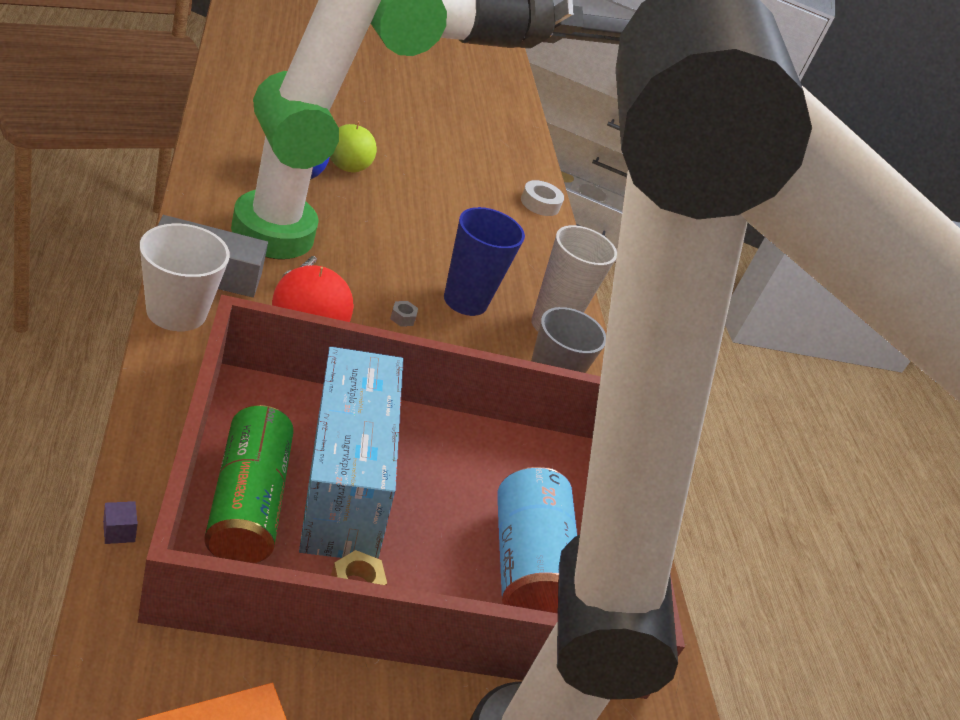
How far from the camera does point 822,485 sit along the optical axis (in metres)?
2.455

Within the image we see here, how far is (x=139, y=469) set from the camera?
85.0 centimetres

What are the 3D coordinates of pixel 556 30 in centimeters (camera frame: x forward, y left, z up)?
(108.7, -8.1, 34.9)

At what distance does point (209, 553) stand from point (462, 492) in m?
0.236

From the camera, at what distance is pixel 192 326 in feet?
3.245

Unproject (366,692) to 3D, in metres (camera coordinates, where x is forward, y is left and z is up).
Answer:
(0.759, 0.084, -0.245)

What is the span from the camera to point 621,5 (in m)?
2.603

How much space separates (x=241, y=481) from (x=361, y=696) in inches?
7.38

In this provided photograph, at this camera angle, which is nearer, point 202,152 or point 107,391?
point 202,152

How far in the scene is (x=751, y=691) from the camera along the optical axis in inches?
76.01

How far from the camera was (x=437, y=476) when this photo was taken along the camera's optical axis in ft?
3.080

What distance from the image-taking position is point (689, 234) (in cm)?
43.2

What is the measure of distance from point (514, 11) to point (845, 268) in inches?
27.67

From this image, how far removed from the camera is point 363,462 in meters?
0.800

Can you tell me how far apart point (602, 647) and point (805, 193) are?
0.305 metres

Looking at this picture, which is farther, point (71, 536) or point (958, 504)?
point (958, 504)

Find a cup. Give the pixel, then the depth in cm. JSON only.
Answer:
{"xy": [480, 258], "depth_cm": 108.0}

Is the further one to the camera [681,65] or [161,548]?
[161,548]
